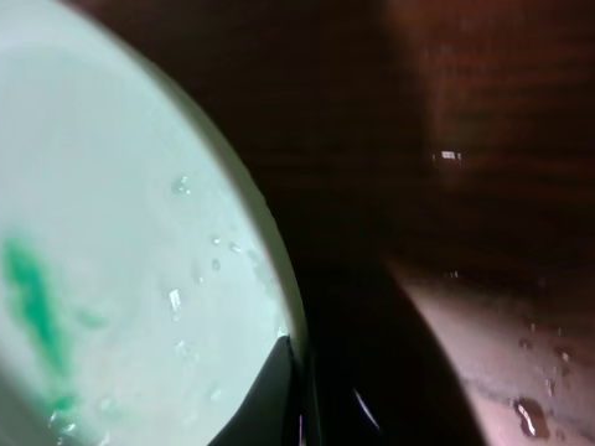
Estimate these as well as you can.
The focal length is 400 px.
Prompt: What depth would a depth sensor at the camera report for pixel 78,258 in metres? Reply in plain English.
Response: Around 0.140 metres.

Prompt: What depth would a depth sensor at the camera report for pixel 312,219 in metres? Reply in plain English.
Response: Around 0.128 metres.

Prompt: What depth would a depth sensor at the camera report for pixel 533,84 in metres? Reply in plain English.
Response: Around 0.092 metres.

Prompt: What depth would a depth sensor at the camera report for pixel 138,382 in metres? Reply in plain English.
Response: Around 0.148 metres.

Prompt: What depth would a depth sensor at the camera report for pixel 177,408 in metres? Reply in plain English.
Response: Around 0.144 metres.

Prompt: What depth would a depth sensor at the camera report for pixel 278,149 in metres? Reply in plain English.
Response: Around 0.132 metres.

